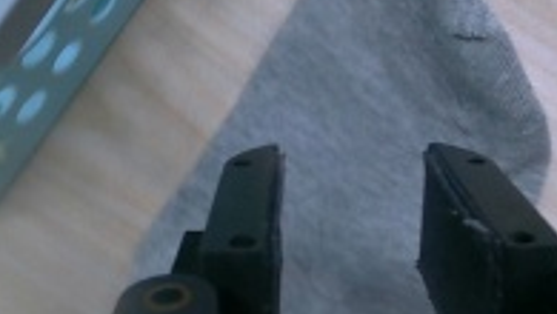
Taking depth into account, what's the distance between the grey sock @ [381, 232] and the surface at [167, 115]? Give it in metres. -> roughly 0.07 m
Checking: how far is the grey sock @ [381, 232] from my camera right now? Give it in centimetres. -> Approximately 16 cm.
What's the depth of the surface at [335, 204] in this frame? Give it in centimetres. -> Around 16 cm.
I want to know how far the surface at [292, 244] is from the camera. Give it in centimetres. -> It's 17 cm away.
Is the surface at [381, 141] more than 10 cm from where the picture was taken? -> yep
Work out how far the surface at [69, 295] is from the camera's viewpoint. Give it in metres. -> The camera is 0.18 m from the surface at [69, 295].
